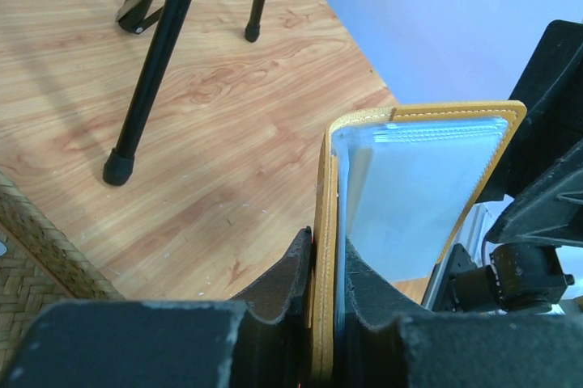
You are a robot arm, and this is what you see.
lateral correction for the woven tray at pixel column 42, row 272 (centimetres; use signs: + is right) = -17.4
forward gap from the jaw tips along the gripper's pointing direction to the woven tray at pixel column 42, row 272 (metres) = 0.016
